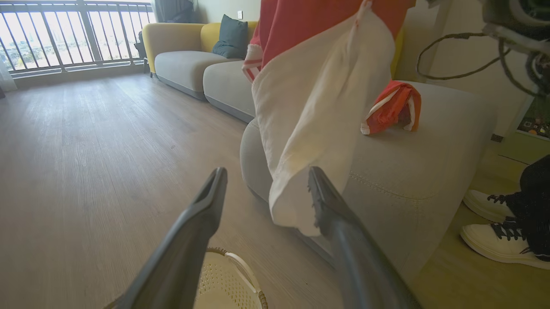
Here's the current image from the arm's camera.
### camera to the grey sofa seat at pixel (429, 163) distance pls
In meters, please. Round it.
0.43m

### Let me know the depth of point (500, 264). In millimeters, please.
612mm

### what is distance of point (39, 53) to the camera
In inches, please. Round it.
90in

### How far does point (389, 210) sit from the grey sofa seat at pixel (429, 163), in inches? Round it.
6in

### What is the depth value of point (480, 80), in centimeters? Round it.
123cm

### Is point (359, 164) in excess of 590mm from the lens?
No

